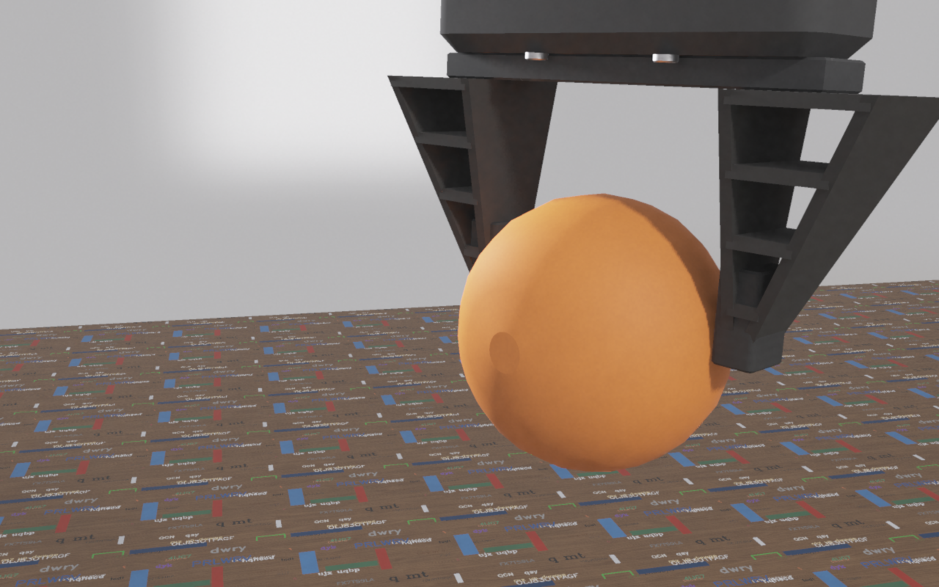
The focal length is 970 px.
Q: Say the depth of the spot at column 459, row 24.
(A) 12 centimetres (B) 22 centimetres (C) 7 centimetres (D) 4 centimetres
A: B
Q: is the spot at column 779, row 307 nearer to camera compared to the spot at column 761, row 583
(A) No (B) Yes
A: B
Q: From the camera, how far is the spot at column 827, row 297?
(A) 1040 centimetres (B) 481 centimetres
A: B
